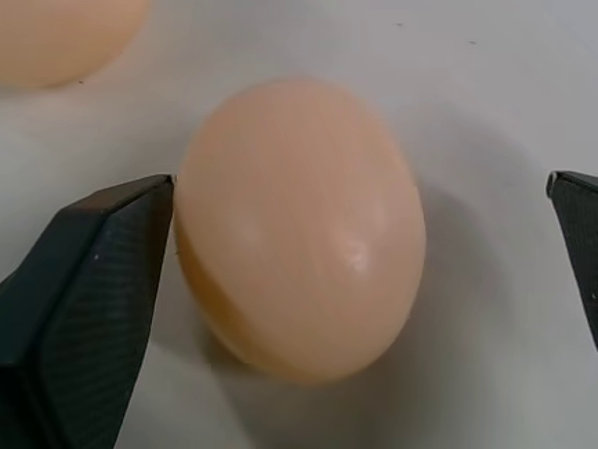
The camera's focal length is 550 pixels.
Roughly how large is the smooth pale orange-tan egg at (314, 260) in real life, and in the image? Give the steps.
True span ≈ 4.9 cm
Opposite edges: (240, 94), (362, 368)
Span in pixels = sqrt((362 - 240)^2 + (368 - 94)^2) = 300 px
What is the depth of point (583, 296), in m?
0.088
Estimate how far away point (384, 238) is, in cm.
8.0
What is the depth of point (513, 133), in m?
0.133
